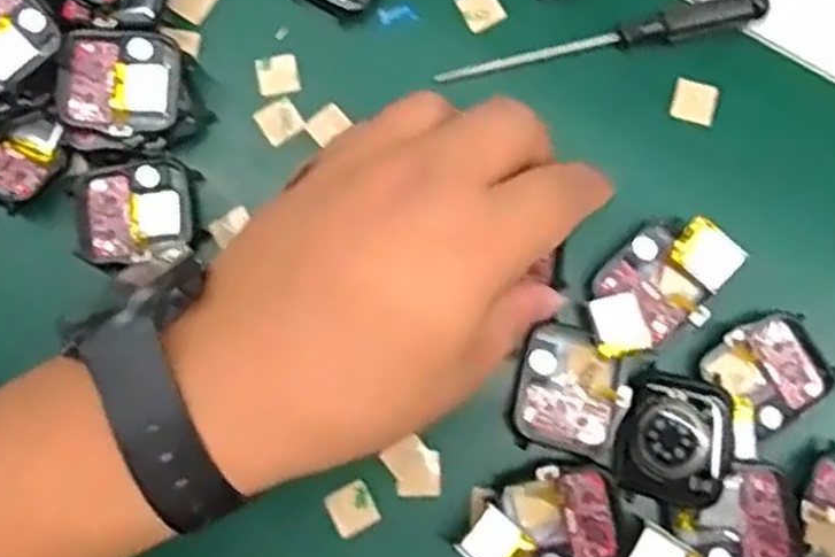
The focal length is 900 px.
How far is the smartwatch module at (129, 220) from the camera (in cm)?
34.1
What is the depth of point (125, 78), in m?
0.329
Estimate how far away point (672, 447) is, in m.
0.309
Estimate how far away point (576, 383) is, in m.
0.323
